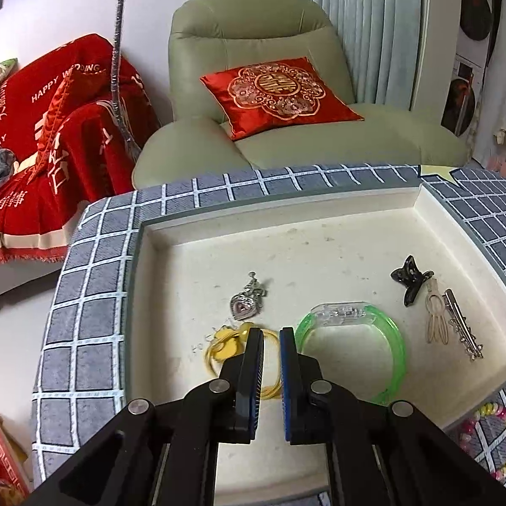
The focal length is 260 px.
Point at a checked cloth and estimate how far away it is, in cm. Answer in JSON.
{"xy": [92, 284], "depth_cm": 19.7}
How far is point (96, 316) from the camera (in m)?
0.18
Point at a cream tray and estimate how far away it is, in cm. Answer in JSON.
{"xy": [435, 216], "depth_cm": 23.7}
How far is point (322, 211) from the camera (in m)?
0.24
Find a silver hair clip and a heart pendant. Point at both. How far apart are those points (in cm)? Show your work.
Silver hair clip: pixel (463, 328), depth: about 16.1 cm
Heart pendant: pixel (246, 303), depth: about 17.9 cm
Difference across the image: about 16.9 cm
Depth difference = 17.9 - 16.1 = 1.8 cm
Distance = sqrt(difference across the image^2 + depth difference^2) = sqrt(16.9^2 + 1.8^2) = 17.0 cm
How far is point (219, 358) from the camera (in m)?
0.15
